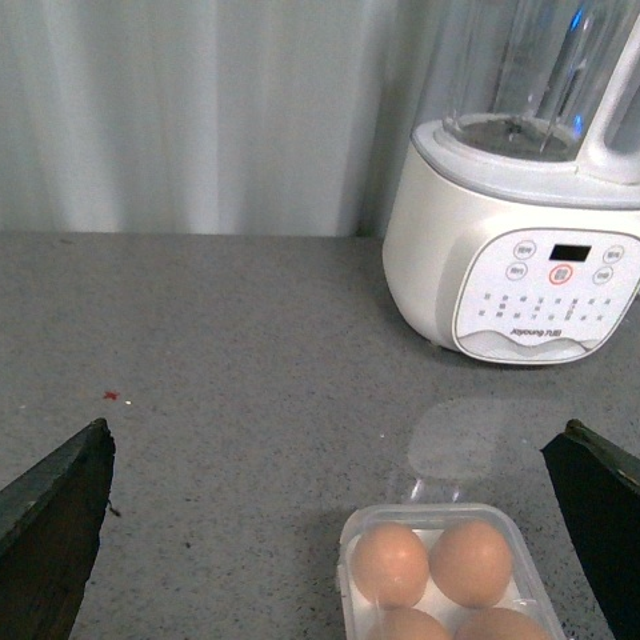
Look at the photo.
Width across the egg near x=391, y=556, please.
(A) 2.3 cm (B) 3.9 cm
B
In the actual world, the egg near x=391, y=556 is how far from the white appliance near x=510, y=267?
(A) 26.3 cm (B) 41.0 cm
A
Depth reading at the egg near x=391, y=556?
(A) 13.4 cm (B) 27.8 cm
B
Depth estimate for the white appliance near x=510, y=267, please.
(A) 43.2 cm (B) 11.0 cm (C) 21.8 cm
A
